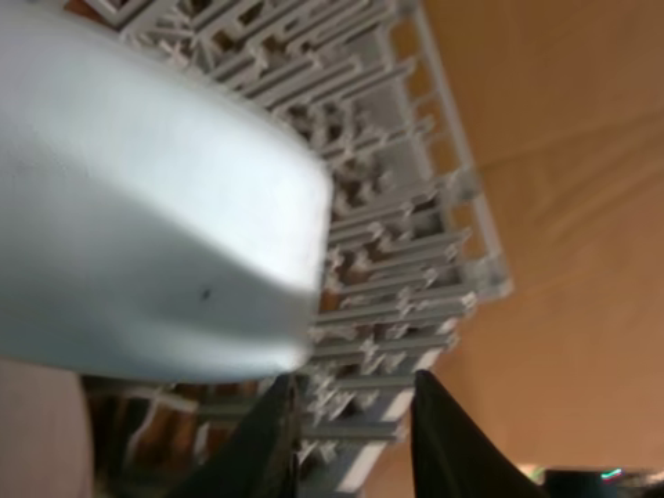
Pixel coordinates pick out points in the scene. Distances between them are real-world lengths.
The straight-line distance between the point at x=631, y=31 and the point at x=126, y=473 is 53.9 cm.
By my estimate, the point at x=627, y=36 is 42.0 cm from the camera.
Between the point at x=631, y=31 and the point at x=542, y=364, the object deeper in the scene is the point at x=542, y=364.
